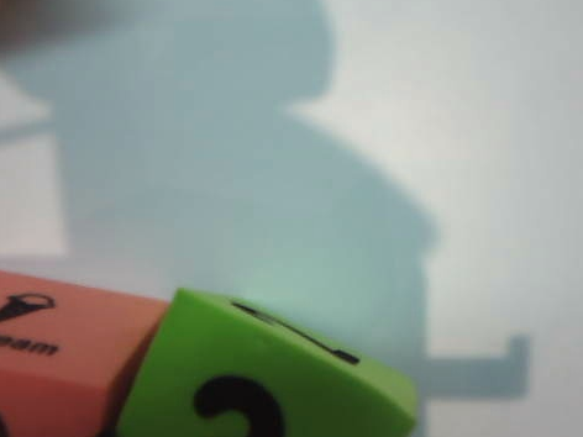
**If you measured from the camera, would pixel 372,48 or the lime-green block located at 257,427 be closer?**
the lime-green block located at 257,427

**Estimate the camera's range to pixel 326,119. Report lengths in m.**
approx. 0.146 m

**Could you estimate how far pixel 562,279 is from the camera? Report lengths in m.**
approx. 0.154 m

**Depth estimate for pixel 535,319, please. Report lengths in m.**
approx. 0.156 m

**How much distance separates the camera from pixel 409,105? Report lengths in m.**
approx. 0.145 m

